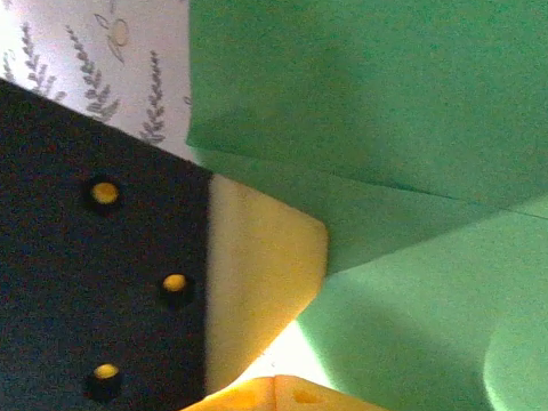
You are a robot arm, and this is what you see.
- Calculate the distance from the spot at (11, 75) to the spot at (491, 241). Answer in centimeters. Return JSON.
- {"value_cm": 17.9}
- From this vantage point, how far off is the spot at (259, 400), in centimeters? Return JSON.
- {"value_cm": 7.6}
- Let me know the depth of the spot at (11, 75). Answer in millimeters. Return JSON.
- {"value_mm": 174}
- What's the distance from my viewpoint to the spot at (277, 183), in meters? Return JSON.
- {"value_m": 0.106}
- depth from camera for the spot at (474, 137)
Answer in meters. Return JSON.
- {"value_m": 0.079}
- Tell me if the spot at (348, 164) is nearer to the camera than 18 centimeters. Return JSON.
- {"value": true}
